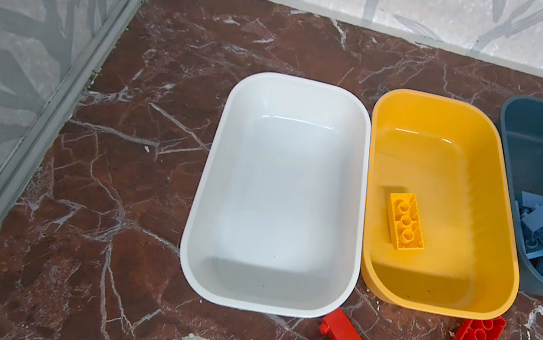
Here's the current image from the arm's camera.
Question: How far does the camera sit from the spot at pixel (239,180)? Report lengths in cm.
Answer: About 41.1 centimeters

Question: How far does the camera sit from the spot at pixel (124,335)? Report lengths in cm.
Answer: About 34.6 centimeters

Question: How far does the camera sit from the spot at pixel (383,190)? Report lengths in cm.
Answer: About 40.2 centimeters

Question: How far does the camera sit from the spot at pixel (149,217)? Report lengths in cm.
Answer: About 39.7 centimeters

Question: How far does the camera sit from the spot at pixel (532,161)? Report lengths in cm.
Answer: About 42.0 centimeters

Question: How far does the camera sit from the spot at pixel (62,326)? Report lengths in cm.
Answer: About 35.2 centimeters

